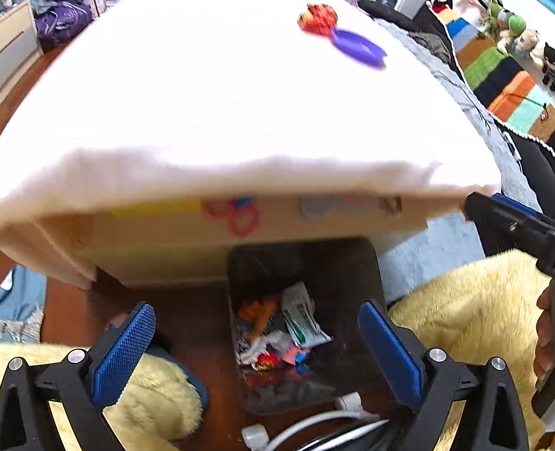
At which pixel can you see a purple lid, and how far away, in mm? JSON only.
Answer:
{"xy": [358, 48], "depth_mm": 233}

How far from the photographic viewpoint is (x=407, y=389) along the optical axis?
0.195 feet

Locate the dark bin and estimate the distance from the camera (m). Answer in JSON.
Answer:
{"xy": [364, 263], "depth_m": 0.337}

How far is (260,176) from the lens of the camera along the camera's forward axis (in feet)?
0.478

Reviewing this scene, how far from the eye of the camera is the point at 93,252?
23.9 cm

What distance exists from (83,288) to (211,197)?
0.423 m

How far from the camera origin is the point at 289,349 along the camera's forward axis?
43.3cm

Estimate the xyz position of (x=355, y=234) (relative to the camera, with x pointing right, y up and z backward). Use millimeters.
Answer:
(103, -11, -319)

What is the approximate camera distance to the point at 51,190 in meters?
0.107

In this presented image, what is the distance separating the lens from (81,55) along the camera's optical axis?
6.23 inches

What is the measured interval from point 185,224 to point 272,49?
0.210 meters

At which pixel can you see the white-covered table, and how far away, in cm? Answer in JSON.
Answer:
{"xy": [177, 112], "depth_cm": 13.4}

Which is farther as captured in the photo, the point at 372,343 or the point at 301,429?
the point at 301,429

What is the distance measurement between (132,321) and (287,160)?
0.118 meters

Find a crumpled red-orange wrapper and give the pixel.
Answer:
(317, 18)

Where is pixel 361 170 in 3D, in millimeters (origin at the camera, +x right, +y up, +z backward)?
(58, 38, -163)

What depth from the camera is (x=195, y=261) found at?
12.83 inches

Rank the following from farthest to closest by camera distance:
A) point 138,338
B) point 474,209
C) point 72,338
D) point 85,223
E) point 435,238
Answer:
point 435,238 > point 72,338 > point 85,223 > point 474,209 > point 138,338

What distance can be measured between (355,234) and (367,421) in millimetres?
284

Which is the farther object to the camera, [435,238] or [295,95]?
[435,238]

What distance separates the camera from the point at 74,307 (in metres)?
0.380
